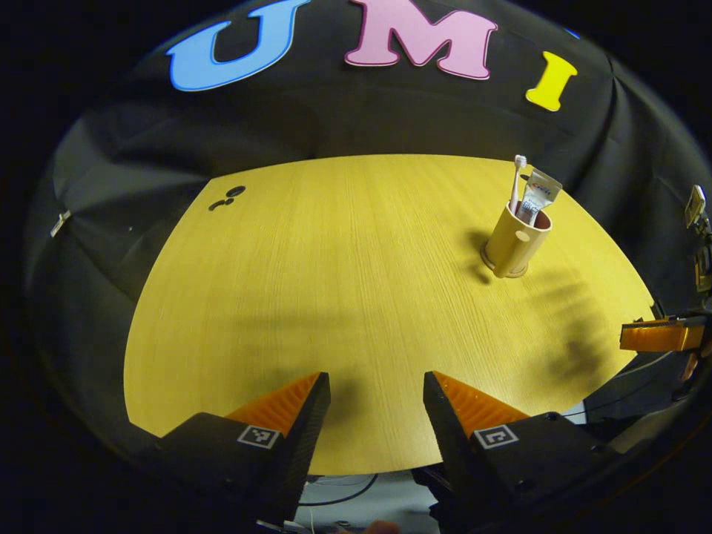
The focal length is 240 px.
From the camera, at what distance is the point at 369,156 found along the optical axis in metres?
0.591

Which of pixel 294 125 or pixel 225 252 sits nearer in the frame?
pixel 225 252

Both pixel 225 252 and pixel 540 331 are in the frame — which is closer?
pixel 540 331

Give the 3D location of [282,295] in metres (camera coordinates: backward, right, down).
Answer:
(-0.293, -0.094, 0.041)

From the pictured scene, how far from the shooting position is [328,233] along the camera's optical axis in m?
0.373

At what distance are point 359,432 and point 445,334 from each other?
0.155 m

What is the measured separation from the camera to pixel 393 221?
39.4 cm

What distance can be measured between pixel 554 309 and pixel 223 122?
0.810 meters

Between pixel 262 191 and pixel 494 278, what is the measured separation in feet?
1.611

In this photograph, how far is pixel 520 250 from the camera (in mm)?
237

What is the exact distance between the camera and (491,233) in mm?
368

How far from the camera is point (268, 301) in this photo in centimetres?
28.8

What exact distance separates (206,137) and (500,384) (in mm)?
805

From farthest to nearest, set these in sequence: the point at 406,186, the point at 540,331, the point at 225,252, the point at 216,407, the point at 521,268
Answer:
the point at 406,186 → the point at 225,252 → the point at 521,268 → the point at 540,331 → the point at 216,407

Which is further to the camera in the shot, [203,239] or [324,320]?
[203,239]

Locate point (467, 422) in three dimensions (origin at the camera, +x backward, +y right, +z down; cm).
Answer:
(-7.4, 4.7, 7.7)

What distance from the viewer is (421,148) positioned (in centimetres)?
57.9

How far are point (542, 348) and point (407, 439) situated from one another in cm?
21.1

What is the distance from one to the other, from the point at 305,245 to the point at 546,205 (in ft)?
1.185

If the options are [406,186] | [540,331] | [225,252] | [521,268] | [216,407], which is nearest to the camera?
[216,407]

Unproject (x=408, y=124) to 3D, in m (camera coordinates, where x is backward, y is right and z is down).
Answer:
(-0.504, 0.125, -0.424)

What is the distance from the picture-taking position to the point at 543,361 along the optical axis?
0.206m

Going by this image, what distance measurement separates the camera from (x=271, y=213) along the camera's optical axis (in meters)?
0.419
